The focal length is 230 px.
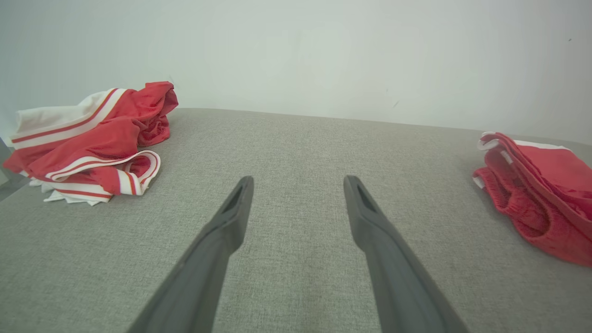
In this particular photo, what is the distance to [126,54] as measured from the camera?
0.558 metres

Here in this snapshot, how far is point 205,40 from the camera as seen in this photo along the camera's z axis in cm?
53.5

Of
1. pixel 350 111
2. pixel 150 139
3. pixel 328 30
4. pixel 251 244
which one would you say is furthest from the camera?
pixel 350 111

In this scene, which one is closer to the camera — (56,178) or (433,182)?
(56,178)

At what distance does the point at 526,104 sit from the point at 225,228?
0.836 m

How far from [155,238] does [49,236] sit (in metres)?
0.107

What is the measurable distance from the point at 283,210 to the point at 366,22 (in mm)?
495

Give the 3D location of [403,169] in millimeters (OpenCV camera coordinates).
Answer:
(142, -10, 296)

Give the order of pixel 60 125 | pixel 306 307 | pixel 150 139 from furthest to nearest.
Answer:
pixel 150 139
pixel 60 125
pixel 306 307

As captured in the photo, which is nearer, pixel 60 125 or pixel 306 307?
pixel 306 307

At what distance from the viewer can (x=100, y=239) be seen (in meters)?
0.203

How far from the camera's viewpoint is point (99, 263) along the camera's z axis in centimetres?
18.6

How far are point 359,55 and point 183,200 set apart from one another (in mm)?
510

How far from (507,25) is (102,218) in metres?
0.822

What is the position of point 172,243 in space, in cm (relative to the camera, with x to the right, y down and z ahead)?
(-11.2, 6.2, 20.3)

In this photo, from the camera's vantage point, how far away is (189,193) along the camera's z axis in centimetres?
25.0

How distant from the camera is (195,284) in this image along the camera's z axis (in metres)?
0.061

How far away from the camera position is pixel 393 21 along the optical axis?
19.40 inches

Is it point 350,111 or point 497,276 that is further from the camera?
point 350,111

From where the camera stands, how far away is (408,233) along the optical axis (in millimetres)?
216

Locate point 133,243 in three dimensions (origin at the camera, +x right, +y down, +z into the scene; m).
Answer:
(-0.149, 0.062, 0.202)

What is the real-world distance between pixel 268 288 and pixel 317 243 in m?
0.057

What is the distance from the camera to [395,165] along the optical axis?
30.2cm
